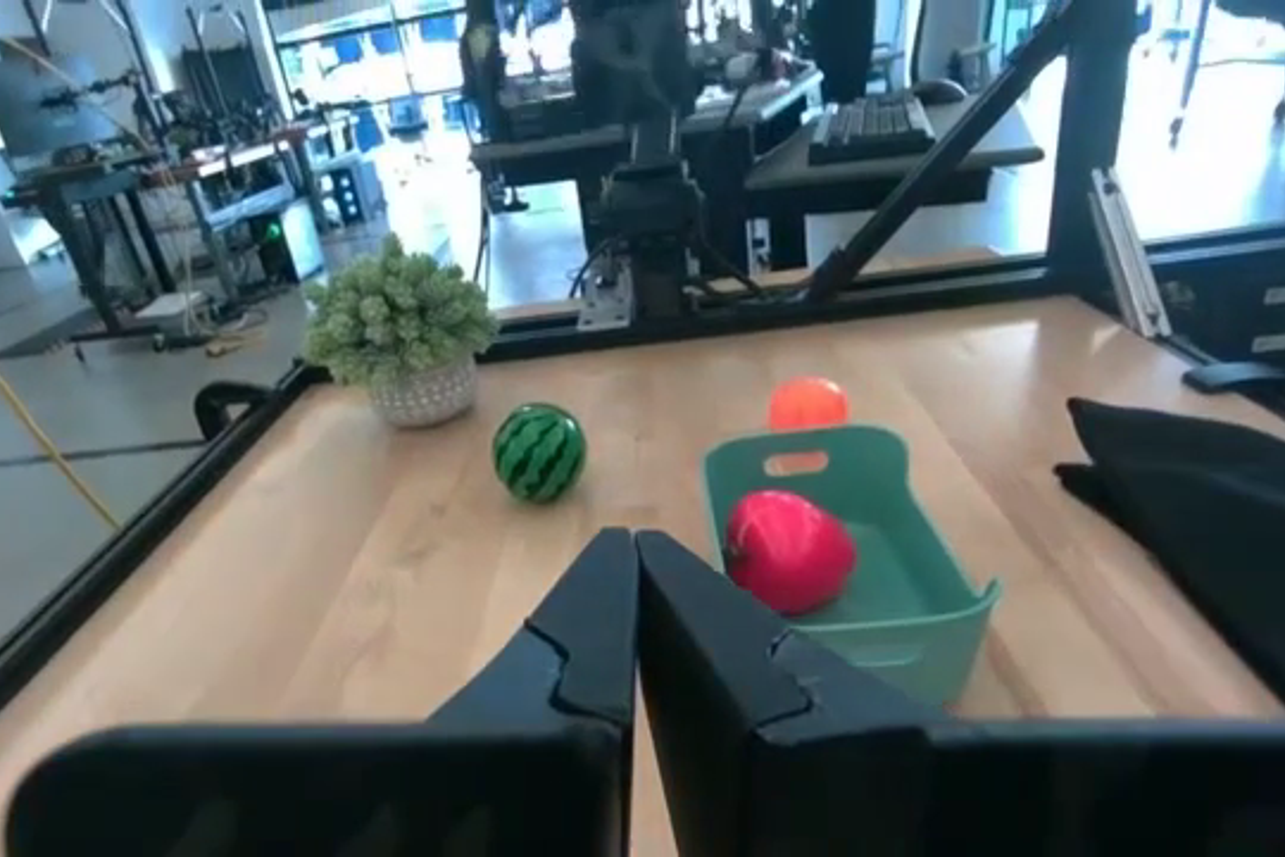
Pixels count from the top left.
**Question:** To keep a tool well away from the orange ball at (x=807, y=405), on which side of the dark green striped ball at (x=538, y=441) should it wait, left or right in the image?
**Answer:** Left.

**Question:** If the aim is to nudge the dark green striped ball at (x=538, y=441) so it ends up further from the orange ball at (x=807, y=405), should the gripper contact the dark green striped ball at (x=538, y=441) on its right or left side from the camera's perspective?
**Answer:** Right.

